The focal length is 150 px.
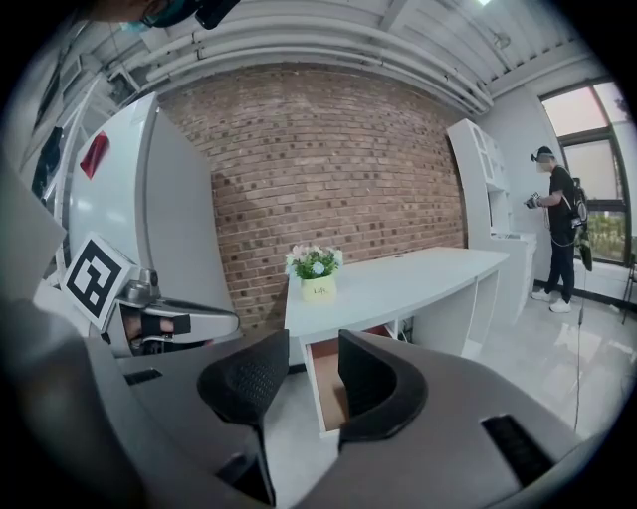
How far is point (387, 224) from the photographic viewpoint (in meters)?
1.00

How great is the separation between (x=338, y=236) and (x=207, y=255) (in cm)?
74.7

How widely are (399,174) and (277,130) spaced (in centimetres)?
93.0

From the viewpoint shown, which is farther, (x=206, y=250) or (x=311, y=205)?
(x=311, y=205)

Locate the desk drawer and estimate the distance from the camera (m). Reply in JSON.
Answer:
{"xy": [328, 382], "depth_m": 0.406}

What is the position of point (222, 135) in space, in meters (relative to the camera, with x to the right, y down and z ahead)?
(-0.625, -0.790, 0.736)

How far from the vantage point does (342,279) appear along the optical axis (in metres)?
0.69

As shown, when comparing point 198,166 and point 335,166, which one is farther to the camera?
point 335,166

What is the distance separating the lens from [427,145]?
1.01m

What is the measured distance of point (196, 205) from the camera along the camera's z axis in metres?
0.55

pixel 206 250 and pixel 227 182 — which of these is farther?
pixel 227 182

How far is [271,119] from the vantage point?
78.2 centimetres

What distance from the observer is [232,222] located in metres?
0.83

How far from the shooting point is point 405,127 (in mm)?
959

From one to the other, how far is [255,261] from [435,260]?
1.05 meters

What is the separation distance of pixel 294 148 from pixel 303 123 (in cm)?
21.5

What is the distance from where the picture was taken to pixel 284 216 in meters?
0.88

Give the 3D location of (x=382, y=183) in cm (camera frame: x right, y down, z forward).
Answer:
(46.6, -51.7, 96.9)
